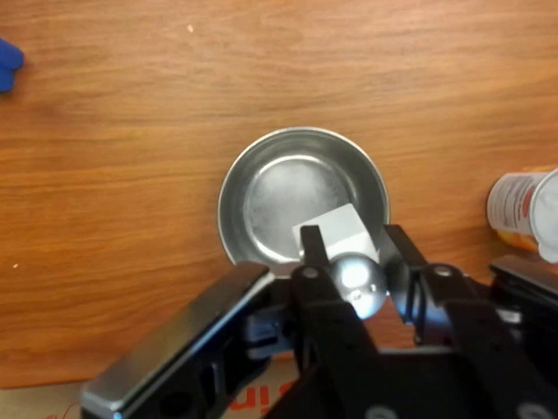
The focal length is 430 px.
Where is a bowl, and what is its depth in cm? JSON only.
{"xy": [286, 189], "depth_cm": 33.3}
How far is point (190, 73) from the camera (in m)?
0.332
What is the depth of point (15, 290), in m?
0.337
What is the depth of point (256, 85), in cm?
33.5
